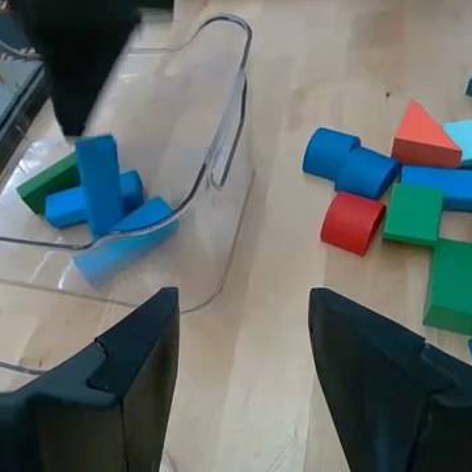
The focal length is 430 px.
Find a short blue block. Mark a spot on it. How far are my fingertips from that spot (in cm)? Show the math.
Where the fingertips would meet: at (244, 315), depth ≈ 11.0 cm
Short blue block: at (331, 144), depth ≈ 29.5 cm
Forward = object depth − fingertip depth = 29.5 − 11.0 = 18.5 cm
Right of the fingertips ≈ 7.7 cm
Down from the fingertips ≈ -8.6 cm
Straight-line distance = √(forward² + right² + down²) = √(18.5² + 7.7² + (-8.6)²) = 21.8 cm
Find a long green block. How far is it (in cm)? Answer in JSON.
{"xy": [462, 293], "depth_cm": 22.0}
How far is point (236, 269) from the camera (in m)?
0.280
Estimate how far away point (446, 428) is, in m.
0.054
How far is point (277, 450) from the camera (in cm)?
21.4
